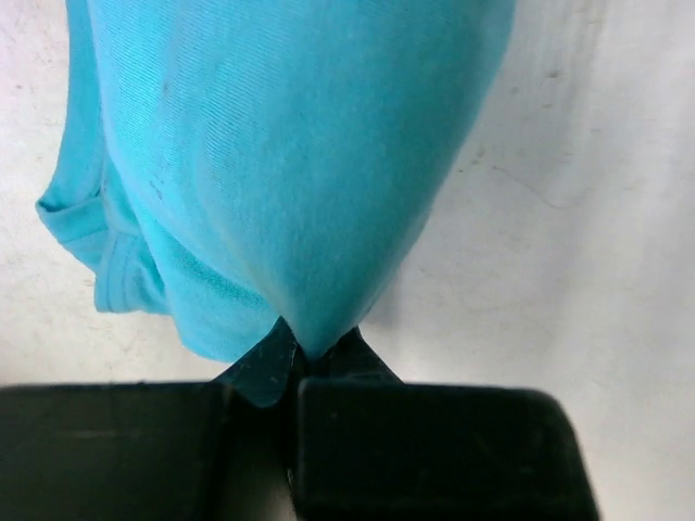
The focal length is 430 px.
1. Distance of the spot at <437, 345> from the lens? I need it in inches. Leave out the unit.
7.7
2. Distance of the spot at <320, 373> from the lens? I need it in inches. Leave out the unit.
3.4
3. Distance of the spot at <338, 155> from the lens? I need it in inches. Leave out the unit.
3.7
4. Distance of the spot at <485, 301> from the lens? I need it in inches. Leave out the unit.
7.1
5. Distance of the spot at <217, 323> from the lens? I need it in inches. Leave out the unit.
5.9
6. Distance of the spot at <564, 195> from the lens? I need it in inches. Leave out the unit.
6.0
